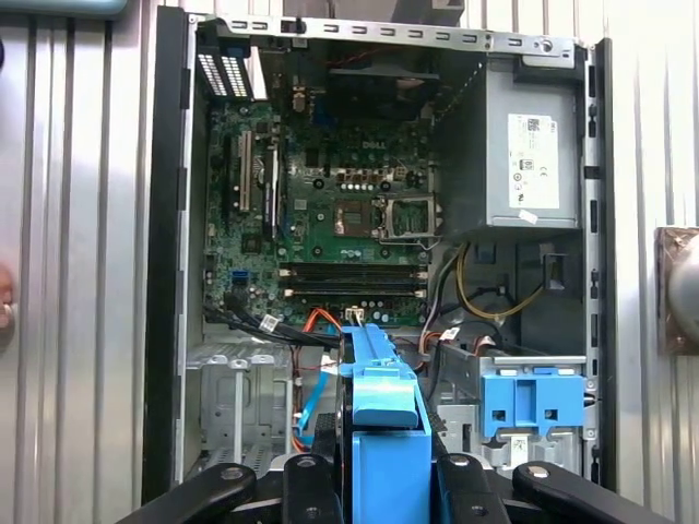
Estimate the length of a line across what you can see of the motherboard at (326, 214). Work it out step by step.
Actual size ≈ 24.5 cm
Edge pixels: (207, 210), (436, 219)
Size in pixels = √((436 − 207)² + (219 − 210)²) = 229 px
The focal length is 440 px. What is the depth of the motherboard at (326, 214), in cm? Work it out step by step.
Distance = focal length × actual size ÷ size in pixels = 440 × 24.5 ÷ 229 = 47.1 cm
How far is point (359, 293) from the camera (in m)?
0.465
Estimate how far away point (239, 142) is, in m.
0.471
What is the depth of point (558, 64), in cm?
34.8
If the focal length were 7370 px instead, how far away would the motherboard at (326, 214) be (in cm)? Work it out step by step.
Distance = focal length × actual size ÷ size in pixels = 7370 × 24.5 ÷ 229 = 788.5 cm
